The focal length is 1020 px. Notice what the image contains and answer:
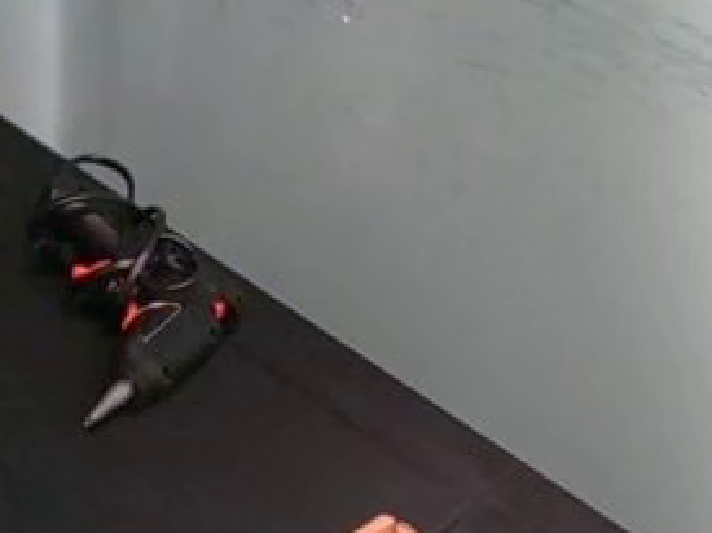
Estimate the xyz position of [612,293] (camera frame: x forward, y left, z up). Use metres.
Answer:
(0.736, -0.186, -0.020)

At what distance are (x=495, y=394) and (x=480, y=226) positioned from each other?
13.8cm

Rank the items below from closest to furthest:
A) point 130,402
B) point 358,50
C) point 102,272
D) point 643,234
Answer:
point 130,402 < point 102,272 < point 643,234 < point 358,50

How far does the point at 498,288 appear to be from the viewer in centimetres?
79.8

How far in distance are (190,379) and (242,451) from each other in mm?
53

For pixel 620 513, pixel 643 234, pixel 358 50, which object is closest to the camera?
pixel 643 234

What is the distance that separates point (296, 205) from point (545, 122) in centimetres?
25.9

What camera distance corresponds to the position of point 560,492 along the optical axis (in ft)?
1.52

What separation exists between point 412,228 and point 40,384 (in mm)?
448

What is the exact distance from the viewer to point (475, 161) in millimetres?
789

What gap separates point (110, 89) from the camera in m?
1.05

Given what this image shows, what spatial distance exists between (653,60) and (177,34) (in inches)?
18.18

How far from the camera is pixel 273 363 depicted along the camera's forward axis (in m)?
0.50

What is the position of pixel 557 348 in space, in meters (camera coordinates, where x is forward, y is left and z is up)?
(0.774, -0.155, -0.063)

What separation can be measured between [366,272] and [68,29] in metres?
0.42

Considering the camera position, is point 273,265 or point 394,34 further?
point 273,265

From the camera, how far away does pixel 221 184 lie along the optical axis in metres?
0.97

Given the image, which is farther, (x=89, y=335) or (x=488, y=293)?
(x=488, y=293)

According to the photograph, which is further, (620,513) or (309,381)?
(620,513)

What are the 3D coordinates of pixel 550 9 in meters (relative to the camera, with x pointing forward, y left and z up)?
(0.726, -0.135, 0.176)

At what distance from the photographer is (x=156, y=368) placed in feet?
1.45

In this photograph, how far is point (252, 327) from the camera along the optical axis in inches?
20.58

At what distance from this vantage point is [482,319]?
0.81 m
